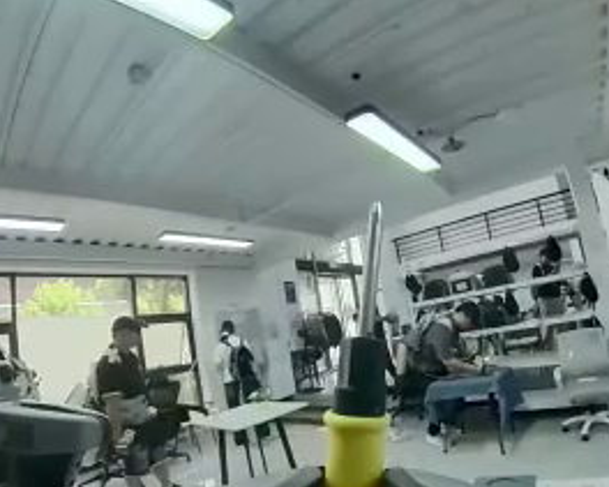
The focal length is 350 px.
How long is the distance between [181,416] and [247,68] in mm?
4069

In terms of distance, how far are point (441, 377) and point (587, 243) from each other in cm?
205.1

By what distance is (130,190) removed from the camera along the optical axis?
315.8cm

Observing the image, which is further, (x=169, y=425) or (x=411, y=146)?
(x=169, y=425)

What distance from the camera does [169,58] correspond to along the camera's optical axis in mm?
1882

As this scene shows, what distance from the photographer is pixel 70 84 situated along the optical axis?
186.5 cm

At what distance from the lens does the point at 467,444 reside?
2.60 metres

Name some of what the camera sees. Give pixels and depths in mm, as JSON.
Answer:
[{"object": "screwdriver", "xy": [347, 483], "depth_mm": 88}]

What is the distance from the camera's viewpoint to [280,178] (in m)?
3.56

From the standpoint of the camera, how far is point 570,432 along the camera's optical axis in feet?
7.08

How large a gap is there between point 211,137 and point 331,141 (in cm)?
98.0

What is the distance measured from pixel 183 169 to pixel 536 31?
9.353 ft

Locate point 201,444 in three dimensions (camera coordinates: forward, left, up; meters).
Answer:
(4.319, 1.499, -2.702)

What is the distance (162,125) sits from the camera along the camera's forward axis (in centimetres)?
245.5

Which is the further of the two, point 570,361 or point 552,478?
point 570,361

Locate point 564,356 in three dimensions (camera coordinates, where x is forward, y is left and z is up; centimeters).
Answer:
(245.7, -227.8, -94.0)

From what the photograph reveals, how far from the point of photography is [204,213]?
12.135 feet

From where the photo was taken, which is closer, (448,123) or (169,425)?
(448,123)
